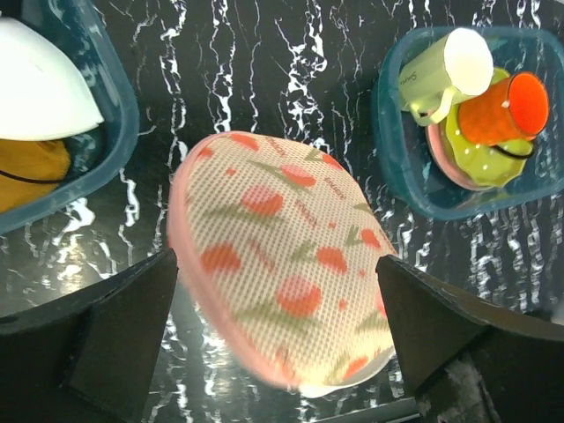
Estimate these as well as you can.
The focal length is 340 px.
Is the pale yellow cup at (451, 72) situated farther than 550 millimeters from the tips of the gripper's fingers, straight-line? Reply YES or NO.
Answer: NO
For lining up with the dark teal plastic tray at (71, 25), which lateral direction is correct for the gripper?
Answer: left
